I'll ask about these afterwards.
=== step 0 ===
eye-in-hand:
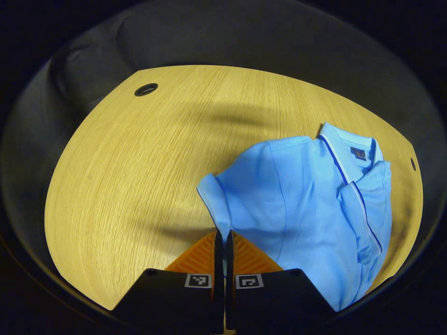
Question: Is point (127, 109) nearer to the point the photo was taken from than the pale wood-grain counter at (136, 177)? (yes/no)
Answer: no

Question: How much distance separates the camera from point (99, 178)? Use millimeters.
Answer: 172

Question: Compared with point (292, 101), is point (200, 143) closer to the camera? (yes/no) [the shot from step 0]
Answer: yes

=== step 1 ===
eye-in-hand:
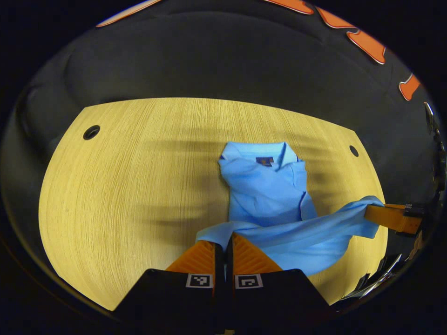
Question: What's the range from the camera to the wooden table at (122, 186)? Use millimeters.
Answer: 219

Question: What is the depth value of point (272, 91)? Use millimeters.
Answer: 371

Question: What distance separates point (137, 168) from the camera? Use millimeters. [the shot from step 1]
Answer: 243

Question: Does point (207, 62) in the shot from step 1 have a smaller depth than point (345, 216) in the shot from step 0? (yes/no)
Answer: no

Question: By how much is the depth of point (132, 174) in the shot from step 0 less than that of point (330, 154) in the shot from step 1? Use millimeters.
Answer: 174

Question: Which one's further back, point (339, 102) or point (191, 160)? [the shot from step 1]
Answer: point (339, 102)

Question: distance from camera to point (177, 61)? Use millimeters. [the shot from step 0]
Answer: 303

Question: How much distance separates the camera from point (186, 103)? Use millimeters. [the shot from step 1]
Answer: 365

